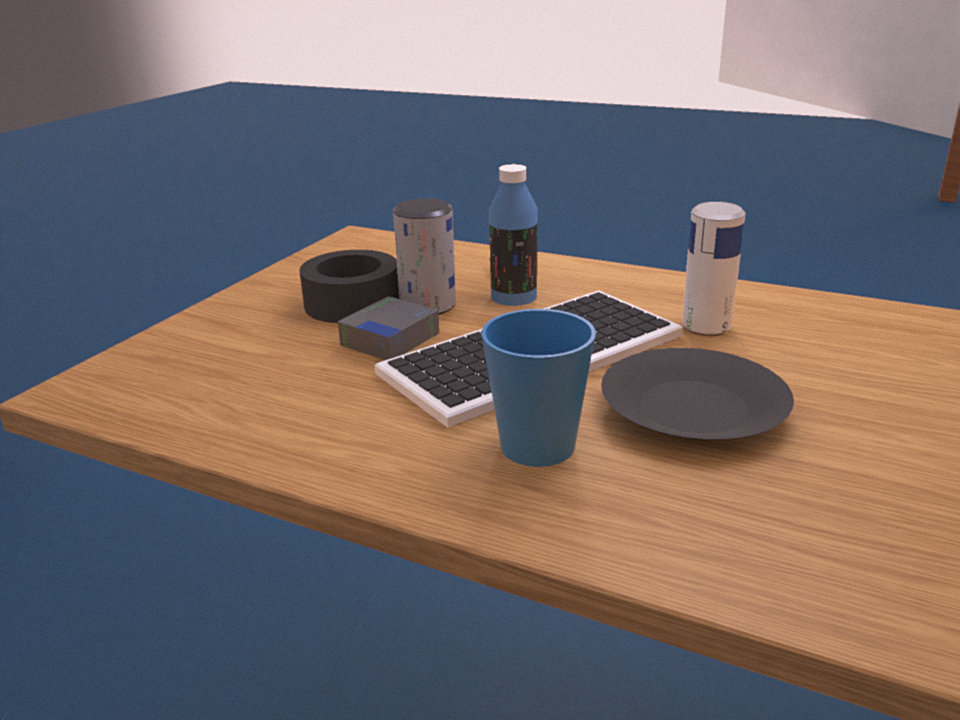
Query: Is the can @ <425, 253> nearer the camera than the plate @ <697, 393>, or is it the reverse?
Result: the plate
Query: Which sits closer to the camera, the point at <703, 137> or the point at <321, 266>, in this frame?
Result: the point at <321, 266>
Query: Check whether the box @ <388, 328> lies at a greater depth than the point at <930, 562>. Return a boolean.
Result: true
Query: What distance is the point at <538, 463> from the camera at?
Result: 689 millimeters
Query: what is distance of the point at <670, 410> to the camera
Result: 757 millimeters
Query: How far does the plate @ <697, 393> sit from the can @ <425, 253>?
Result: 335 millimeters
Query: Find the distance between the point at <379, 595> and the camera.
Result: 1421 millimeters
